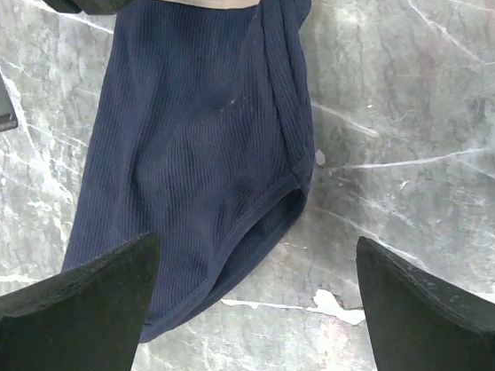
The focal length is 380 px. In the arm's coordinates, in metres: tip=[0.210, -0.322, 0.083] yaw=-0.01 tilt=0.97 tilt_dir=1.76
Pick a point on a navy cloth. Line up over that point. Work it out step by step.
Navy cloth: pixel (198, 177)
Where the gripper would land: (295, 237)
Gap right in the picture ≈ -0.055 m
Gap up in the picture ≈ 0.034 m
Picture right, in the arm's axes = (cos(yaw), sin(yaw)) = (cos(-0.01), sin(-0.01)) = (1.000, -0.010)
Picture up, in the arm's axes = (-sin(yaw), cos(yaw)) = (0.010, 1.000)
Move = gap right × picture right + gap up × picture up = -0.055 × (1.000, -0.010) + 0.034 × (0.010, 1.000) = (-0.055, 0.035) m
Target = tip + move = (0.210, -0.322) + (-0.055, 0.035) = (0.155, -0.287) m
Length of the move = √((-0.055)² + 0.035²) = 0.065 m
Lined up already (within 0.02 m)? 0.065 ≥ 0.02, so no
